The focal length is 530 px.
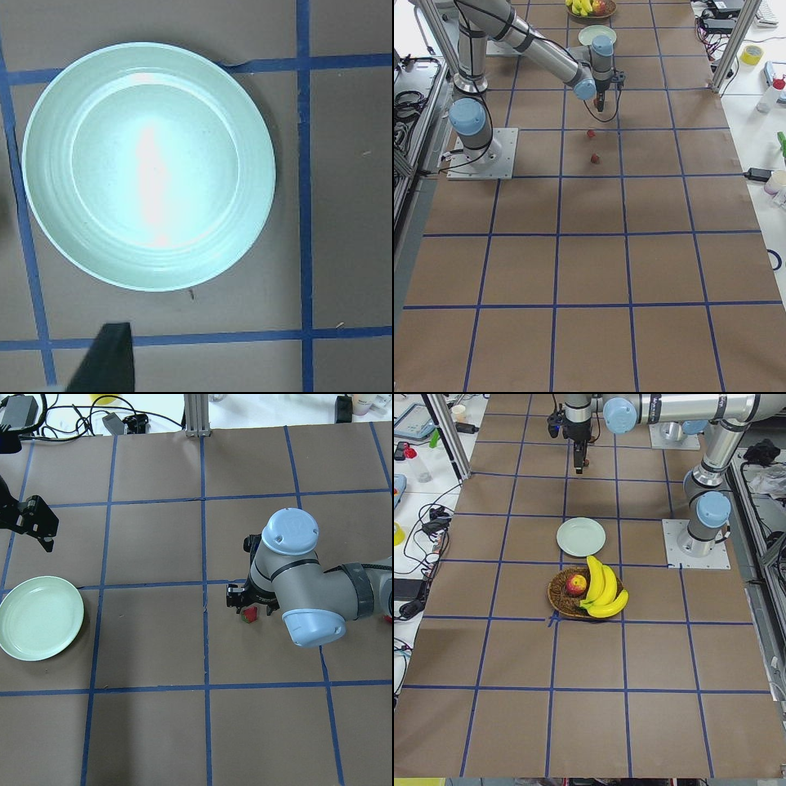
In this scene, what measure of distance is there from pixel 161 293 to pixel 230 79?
0.197m

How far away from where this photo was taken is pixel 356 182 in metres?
0.429

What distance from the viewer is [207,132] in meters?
0.426

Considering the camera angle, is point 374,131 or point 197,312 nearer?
point 374,131

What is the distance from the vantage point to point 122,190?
1.464ft

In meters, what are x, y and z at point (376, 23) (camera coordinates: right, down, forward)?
(0.137, -0.132, 0.395)

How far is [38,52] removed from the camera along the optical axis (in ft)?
1.411

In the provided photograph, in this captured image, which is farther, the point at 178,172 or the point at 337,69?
the point at 178,172

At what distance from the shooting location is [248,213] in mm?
430

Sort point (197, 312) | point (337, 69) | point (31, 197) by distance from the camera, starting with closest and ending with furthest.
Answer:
point (337, 69), point (31, 197), point (197, 312)

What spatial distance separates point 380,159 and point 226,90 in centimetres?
13.7

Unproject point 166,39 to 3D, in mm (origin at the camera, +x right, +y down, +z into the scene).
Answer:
(-22, -121, 416)

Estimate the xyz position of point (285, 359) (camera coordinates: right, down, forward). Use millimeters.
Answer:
(81, 149, 478)

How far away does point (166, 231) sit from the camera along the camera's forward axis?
0.450 metres

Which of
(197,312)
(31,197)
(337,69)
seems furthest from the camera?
(197,312)

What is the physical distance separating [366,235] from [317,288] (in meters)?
0.064

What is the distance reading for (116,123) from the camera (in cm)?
43.2

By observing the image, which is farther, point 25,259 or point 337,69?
point 25,259

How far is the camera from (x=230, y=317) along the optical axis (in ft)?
1.550

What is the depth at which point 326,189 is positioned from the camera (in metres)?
0.433

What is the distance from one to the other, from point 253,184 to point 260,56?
101mm

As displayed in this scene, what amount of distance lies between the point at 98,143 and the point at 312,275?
21.1 cm

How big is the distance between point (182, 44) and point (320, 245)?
20.0cm
